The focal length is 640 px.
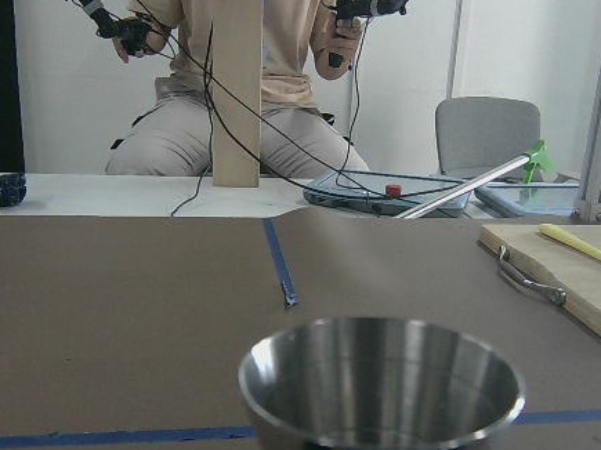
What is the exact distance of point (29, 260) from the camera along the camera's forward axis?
548 millimetres

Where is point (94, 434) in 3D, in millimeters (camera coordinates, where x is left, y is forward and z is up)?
(101, 316, -103)

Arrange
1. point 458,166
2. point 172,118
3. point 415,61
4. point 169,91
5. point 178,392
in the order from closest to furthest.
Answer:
point 178,392, point 172,118, point 169,91, point 458,166, point 415,61

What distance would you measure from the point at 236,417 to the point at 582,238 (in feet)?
1.43

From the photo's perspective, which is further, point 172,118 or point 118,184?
point 172,118

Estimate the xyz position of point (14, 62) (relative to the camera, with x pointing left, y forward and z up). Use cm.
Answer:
(100.3, 229.4, 56.9)

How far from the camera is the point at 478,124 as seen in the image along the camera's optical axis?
2277mm

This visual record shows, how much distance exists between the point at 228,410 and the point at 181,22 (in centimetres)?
155.9

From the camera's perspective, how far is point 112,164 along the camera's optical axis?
1.43m

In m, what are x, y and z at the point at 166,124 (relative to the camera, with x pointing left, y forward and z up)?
(0.316, 1.531, 0.236)

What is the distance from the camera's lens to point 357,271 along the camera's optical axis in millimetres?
556

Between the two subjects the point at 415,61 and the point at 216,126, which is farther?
the point at 415,61

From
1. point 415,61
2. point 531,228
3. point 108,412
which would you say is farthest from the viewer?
point 415,61

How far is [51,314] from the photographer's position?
0.45 metres

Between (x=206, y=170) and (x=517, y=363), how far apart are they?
1165mm

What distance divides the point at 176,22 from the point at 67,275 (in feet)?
4.42

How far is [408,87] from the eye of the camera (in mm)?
2669

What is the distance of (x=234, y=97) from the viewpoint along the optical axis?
1203mm

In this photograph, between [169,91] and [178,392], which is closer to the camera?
[178,392]

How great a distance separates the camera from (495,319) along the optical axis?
0.47 meters

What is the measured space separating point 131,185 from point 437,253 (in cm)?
81.6

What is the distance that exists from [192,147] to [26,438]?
1238mm

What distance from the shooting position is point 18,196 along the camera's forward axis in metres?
1.10
